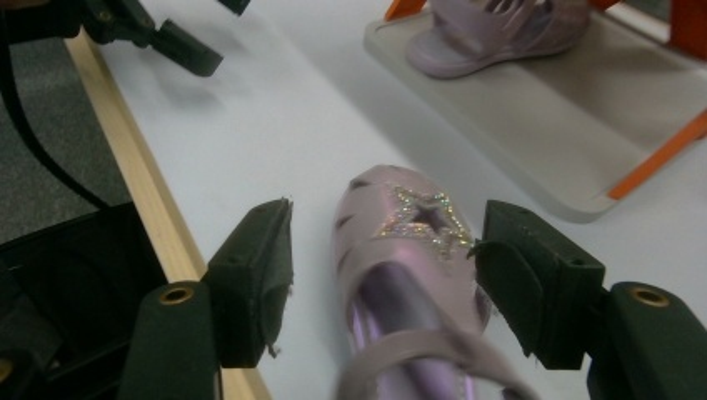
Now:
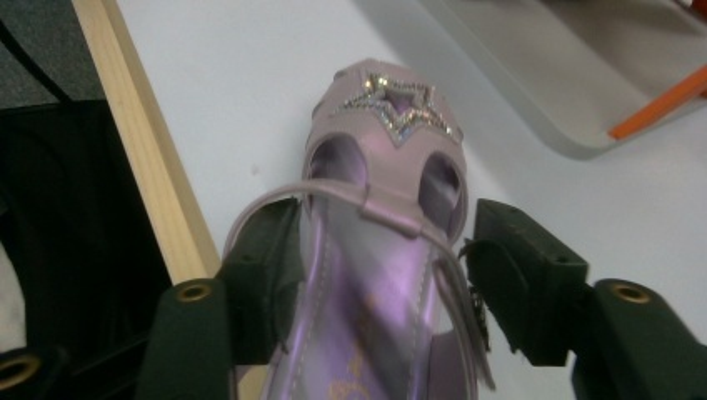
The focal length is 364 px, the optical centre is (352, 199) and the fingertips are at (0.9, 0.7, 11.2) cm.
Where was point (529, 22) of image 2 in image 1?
[513, 91]
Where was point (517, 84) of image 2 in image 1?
[513, 160]
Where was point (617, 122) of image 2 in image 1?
[616, 181]
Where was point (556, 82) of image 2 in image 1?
[549, 150]
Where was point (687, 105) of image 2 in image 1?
[684, 149]
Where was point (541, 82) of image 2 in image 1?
[535, 153]
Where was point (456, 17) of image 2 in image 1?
[446, 102]
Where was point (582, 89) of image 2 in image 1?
[576, 151]
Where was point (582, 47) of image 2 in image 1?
[570, 107]
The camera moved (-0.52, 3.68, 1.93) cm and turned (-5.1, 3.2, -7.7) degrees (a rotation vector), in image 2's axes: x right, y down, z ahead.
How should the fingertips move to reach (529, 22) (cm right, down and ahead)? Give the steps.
In image 1: (513, 91)
Lens distortion: small
Corrected for the turn = (513, 91) rotated by (5.1, -3.2, 7.7) degrees = (508, 80)
Disparity in y = 80 - 22 = 58 px
Pixels from centre = 80 - 199 = -119 px
Depth = (focal length × move down - pixels from centre × move ahead) / disparity = (364 × 3.68 - (-119) × 1.93) / 58 = (1339.52 - (-229.67)) / 58 = 1569.19 / 58 = 27.1 cm
Right of the camera ≈ 13.3 cm
Down from the camera ≈ -13.4 cm
Offset = (right, down, depth) - fingertips = (13.3, -13.4, 27.1) - (0.9, 0.7, 11.2) = (12.4, -14.1, 15.9) cm
Between the fingers? no
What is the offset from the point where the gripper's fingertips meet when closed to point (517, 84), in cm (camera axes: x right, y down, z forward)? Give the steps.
In image 1: (513, 160)
Lens distortion: small
Corrected for the turn = (513, 160) rotated by (5.1, -3.2, 7.7) degrees = (497, 149)
Disparity in y = 149 - 84 = 65 px
Pixels from centre = 149 - 199 = -50 px
Depth = (focal length × move down - pixels from centre × move ahead) / disparity = (364 × 3.68 - (-50) × 1.93) / 65 = (1339.52 - (-96.5)) / 65 = 1436.02 / 65 = 22.1 cm
Right of the camera = (x - centre x) × depth / focal length = (517 - 352) × 22.1 / 364 = 10.0 cm
Down from the camera = (y - centre y) × depth / focal length = (84 - 199) × 22.1 / 364 = -7.0 cm
Offset = (right, down, depth) - fingertips = (10.0, -7.0, 22.1) - (0.9, 0.7, 11.2) = (9.1, -7.7, 10.9) cm
Between the fingers? no
